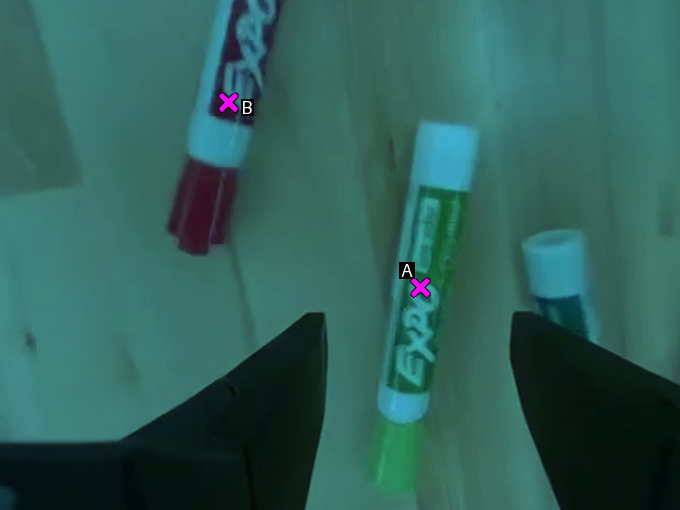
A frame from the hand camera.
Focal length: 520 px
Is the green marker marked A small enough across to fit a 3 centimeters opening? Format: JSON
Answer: {"estimate": true}
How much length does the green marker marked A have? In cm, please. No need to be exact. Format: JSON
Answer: {"estimate_cm": 11}
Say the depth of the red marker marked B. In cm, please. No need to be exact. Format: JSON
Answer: {"estimate_cm": 14}
